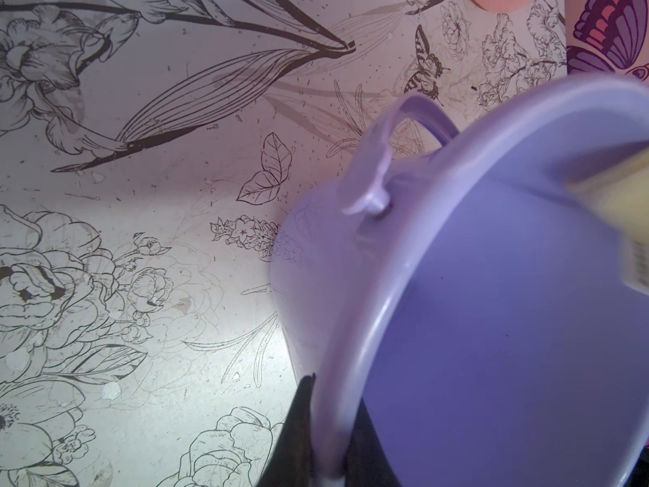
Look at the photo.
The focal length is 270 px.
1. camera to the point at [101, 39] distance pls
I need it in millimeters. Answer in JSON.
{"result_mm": 191}
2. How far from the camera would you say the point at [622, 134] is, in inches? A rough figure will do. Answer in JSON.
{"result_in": 3}
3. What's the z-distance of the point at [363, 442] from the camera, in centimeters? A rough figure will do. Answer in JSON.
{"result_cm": 7}
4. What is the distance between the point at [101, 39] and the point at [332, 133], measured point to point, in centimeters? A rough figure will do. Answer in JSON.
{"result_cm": 19}
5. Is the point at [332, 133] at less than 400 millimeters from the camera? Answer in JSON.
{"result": true}
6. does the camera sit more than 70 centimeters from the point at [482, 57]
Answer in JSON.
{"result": false}
